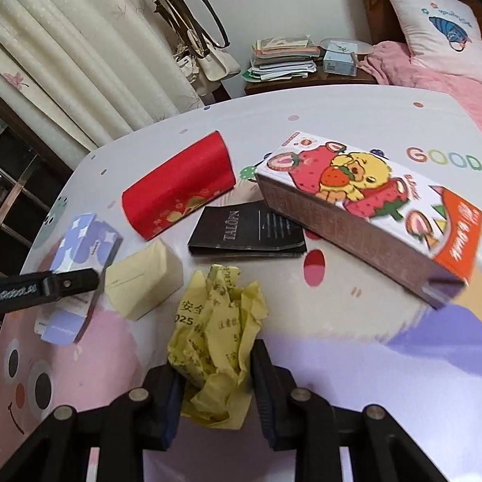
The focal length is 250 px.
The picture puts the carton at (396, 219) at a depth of 9.6 cm.
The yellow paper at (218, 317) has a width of 3.1 cm.
